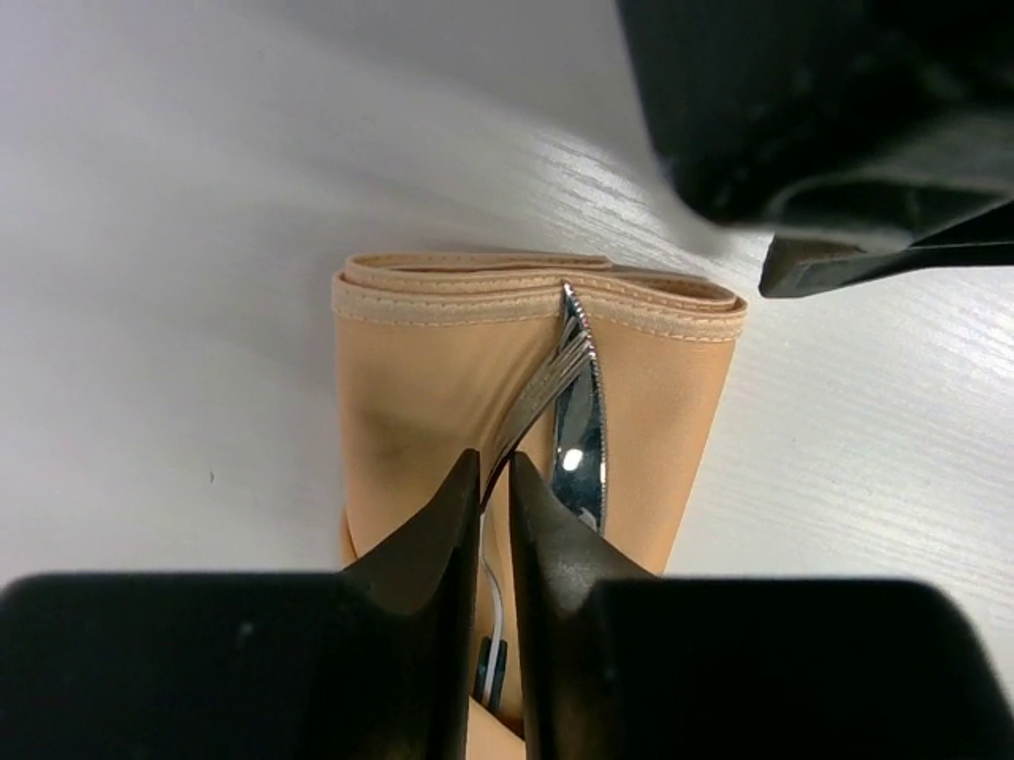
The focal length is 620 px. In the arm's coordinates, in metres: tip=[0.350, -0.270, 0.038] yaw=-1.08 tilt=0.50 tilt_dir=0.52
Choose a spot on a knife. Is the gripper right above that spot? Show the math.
Knife: pixel (580, 436)
Spot straight below the gripper: (496, 418)
Offset right in the picture ~ 0.021 m
Offset up in the picture ~ 0.005 m (as if seen from straight overhead; perspective puts the point's pixel below the landing spot)
Picture right, in the arm's axes = (cos(yaw), sin(yaw)) = (cos(-1.08), sin(-1.08)) = (0.471, -0.882)
Picture up, in the arm's axes = (-sin(yaw), cos(yaw)) = (0.882, 0.471)
Move = offset right * picture right + offset up * picture up = 0.021 * (0.471, -0.882) + 0.005 * (0.882, 0.471) = (0.014, -0.016) m
New position = tip + move = (0.350, -0.270) + (0.014, -0.016) = (0.364, -0.286) m
Length of the move = sqrt(0.014**2 + (-0.016)**2) = 0.021 m
Lined up (within 0.02 m)? 0.021 >= 0.02, so no
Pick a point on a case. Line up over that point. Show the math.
Case: pixel (428, 364)
Spot straight below the gripper: (496, 418)
Offset right in the picture ~ -0.016 m
Offset up in the picture ~ 0.023 m
Picture right, in the arm's axes = (cos(yaw), sin(yaw)) = (cos(-1.08), sin(-1.08)) = (0.471, -0.882)
Picture up, in the arm's axes = (-sin(yaw), cos(yaw)) = (0.882, 0.471)
Move = offset right * picture right + offset up * picture up = -0.016 * (0.471, -0.882) + 0.023 * (0.882, 0.471) = (0.013, 0.025) m
New position = tip + move = (0.350, -0.270) + (0.013, 0.025) = (0.363, -0.245) m
Length of the move = sqrt(0.013**2 + 0.025**2) = 0.028 m
Lined up before moving (within 0.02 m)? 0.028 >= 0.02, so no
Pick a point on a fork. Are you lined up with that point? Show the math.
Fork: pixel (547, 388)
Spot straight below the gripper: (496, 418)
Offset right in the picture ~ 0.013 m
Offset up in the picture ~ 0.017 m
Picture right, in the arm's axes = (cos(yaw), sin(yaw)) = (cos(-1.08), sin(-1.08)) = (0.471, -0.882)
Picture up, in the arm's axes = (-sin(yaw), cos(yaw)) = (0.882, 0.471)
Move = offset right * picture right + offset up * picture up = 0.013 * (0.471, -0.882) + 0.017 * (0.882, 0.471) = (0.021, -0.003) m
New position = tip + move = (0.350, -0.270) + (0.021, -0.003) = (0.371, -0.273) m
Length of the move = sqrt(0.021**2 + (-0.003)**2) = 0.021 m
Lined up (within 0.02 m)? 0.021 >= 0.02, so no
